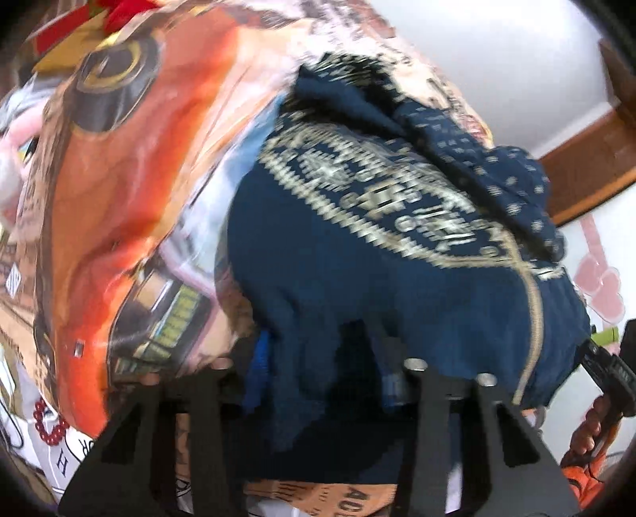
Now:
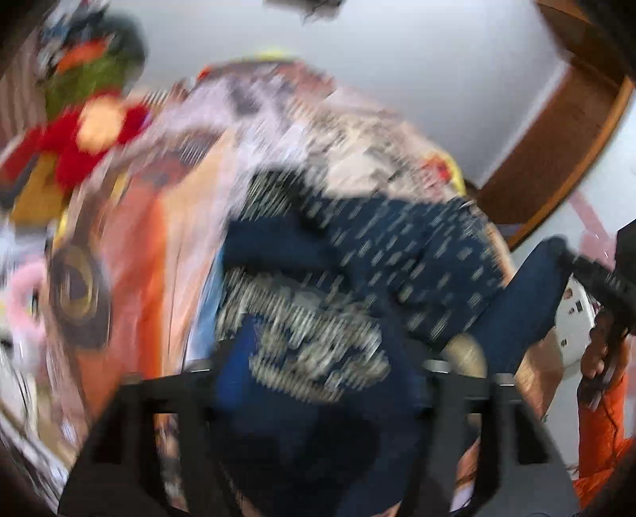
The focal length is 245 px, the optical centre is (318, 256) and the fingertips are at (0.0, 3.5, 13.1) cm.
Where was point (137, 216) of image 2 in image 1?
[215, 28]
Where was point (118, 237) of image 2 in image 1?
[188, 35]
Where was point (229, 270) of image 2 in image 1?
[288, 112]
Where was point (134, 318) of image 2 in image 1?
[172, 105]
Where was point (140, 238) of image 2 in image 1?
[210, 45]
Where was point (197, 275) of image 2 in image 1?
[254, 102]
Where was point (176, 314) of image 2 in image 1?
[219, 126]
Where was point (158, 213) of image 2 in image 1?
[236, 36]
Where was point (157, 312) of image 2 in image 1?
[199, 114]
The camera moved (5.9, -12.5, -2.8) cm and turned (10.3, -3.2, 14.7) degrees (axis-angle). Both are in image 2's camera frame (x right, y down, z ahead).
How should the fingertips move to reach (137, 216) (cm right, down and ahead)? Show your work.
Match in image 1: (215, 28)
Lens distortion: too large to triangulate
Depth ~ 22.6 cm
Right of the camera ~ -21.2 cm
Down from the camera ~ -4.6 cm
Offset = (right, down, depth) - fingertips = (-21.2, -4.6, 22.6) - (0.0, 3.5, 13.1) = (-21.2, -8.1, 9.5) cm
Between the fingers? no
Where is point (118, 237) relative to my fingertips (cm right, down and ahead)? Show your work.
Match in image 1: (188, 35)
Lens distortion: too large to triangulate
Depth ~ 20.3 cm
Right of the camera ~ -22.2 cm
Down from the camera ~ -2.1 cm
Offset = (right, down, depth) - fingertips = (-22.2, -2.1, 20.3) - (0.0, 3.5, 13.1) = (-22.2, -5.6, 7.2) cm
Between the fingers? no
